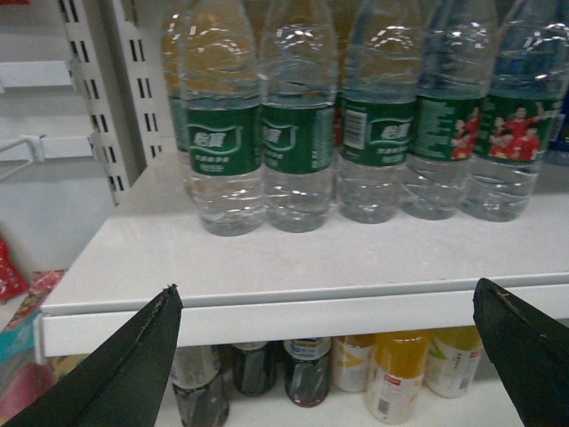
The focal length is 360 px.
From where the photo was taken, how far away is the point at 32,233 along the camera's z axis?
0.595 m

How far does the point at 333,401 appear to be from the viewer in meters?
0.500

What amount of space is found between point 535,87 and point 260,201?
248 mm

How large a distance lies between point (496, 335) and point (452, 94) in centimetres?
25.7

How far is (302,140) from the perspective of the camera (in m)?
0.288

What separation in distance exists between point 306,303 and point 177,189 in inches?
9.62

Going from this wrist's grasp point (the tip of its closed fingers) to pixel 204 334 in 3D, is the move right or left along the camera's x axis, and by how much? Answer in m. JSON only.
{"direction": "left", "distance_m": 0.072}

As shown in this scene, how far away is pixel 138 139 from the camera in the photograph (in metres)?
0.573

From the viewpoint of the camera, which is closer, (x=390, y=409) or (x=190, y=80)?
(x=190, y=80)

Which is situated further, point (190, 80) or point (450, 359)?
point (450, 359)

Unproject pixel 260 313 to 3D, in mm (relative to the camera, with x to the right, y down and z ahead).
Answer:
(-24, 66, 261)

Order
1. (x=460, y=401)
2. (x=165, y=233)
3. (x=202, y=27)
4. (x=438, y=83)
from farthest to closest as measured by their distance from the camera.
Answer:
(x=460, y=401) → (x=165, y=233) → (x=438, y=83) → (x=202, y=27)

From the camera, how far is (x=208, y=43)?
0.851ft

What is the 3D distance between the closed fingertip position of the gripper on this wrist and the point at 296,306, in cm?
16.7

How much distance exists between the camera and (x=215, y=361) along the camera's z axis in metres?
0.420

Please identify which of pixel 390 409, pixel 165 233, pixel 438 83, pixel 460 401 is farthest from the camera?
pixel 460 401

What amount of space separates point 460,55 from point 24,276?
734 millimetres

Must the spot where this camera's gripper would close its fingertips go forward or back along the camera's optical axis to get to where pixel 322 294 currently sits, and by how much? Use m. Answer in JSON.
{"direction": "forward", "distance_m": 0.168}

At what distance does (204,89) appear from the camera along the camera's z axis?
0.886 feet

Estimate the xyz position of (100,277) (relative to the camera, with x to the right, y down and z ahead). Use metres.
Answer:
(-0.155, 0.044, 0.287)

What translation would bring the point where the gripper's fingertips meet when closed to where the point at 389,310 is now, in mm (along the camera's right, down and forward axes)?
(64, 43, 167)

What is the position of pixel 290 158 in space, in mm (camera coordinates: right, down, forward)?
(-2, -53, 297)

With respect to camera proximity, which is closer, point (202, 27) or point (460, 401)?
point (202, 27)

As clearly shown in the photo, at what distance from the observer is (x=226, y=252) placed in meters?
0.313

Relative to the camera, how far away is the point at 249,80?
0.275 meters

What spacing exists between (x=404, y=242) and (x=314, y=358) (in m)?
0.206

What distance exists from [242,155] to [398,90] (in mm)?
138
